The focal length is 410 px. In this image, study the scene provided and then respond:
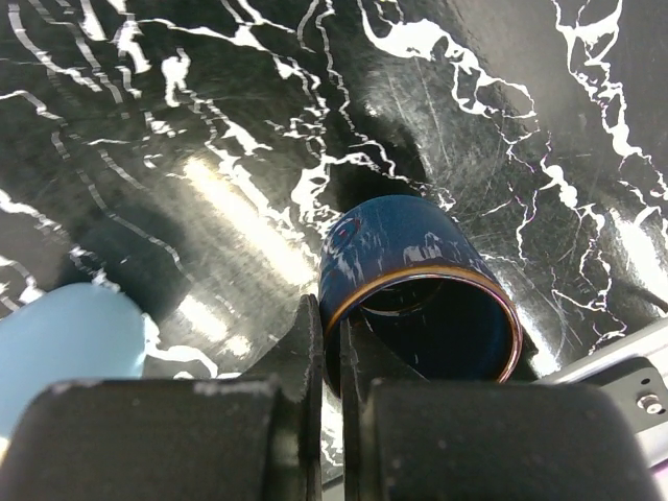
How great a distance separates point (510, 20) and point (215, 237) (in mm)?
172

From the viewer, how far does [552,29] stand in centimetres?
17.4

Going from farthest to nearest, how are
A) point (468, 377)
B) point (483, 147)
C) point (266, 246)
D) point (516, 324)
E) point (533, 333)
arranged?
point (533, 333), point (266, 246), point (483, 147), point (468, 377), point (516, 324)

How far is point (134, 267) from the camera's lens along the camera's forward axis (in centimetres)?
22.7

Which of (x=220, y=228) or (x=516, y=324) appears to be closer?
(x=516, y=324)

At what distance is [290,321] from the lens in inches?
9.84

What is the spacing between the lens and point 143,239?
21.8 cm

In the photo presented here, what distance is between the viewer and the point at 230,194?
20.7 centimetres

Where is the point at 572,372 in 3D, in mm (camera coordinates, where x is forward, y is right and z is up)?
(280, 162, -81)

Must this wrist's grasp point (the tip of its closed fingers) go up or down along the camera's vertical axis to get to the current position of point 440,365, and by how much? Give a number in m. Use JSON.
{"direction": "down", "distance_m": 0.025}

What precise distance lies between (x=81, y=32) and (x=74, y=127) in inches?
1.64

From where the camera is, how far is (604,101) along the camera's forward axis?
0.189 meters

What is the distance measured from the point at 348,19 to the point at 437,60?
0.043 m

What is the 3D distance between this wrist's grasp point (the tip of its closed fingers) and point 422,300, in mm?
55

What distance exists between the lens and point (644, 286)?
245mm

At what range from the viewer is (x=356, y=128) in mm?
193

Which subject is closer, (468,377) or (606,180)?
(468,377)

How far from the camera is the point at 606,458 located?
30 mm

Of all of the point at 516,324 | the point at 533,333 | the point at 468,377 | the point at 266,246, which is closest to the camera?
the point at 516,324

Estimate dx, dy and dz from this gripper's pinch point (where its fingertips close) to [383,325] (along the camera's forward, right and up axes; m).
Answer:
(0.033, 0.022, -0.012)

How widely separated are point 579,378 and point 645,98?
187 millimetres

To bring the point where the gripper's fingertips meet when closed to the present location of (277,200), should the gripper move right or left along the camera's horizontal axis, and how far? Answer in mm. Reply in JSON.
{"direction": "left", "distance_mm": 29}

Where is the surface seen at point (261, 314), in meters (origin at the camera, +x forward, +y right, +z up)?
(0.246, -0.046, -0.036)

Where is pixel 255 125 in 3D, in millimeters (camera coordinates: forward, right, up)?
(190, -39, 60)

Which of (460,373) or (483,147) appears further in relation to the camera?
(483,147)

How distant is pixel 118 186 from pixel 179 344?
10.6 centimetres
